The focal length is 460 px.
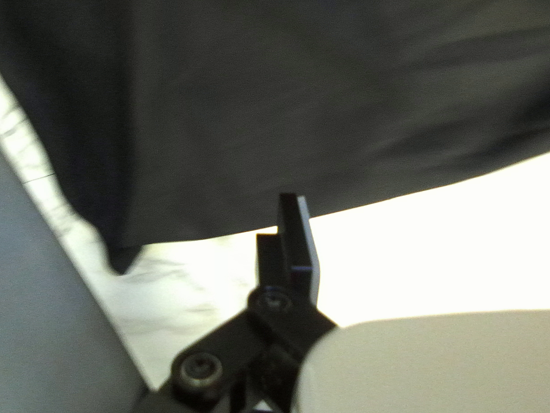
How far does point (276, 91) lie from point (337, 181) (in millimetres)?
72

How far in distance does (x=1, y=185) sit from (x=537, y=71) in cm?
45.2

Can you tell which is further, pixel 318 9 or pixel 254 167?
pixel 254 167

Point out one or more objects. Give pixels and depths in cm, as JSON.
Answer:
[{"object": "shirt", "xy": [341, 110], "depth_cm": 29.7}]

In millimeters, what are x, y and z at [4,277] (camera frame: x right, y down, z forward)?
(-264, 69, 438)

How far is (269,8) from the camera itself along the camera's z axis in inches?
11.04

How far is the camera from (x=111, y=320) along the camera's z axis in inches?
20.47

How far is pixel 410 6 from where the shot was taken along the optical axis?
0.851ft

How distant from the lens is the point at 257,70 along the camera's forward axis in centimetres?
30.0

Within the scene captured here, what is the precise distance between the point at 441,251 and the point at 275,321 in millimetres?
260

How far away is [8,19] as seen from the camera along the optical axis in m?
0.347

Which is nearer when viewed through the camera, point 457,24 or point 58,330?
point 457,24

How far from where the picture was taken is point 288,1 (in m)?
0.275

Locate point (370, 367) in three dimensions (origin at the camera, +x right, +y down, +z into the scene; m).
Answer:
(0.015, 0.025, 0.074)

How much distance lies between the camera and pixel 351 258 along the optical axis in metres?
0.363

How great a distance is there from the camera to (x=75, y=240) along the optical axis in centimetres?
47.1

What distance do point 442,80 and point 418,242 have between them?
0.115 m

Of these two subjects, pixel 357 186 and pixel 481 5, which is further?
pixel 357 186
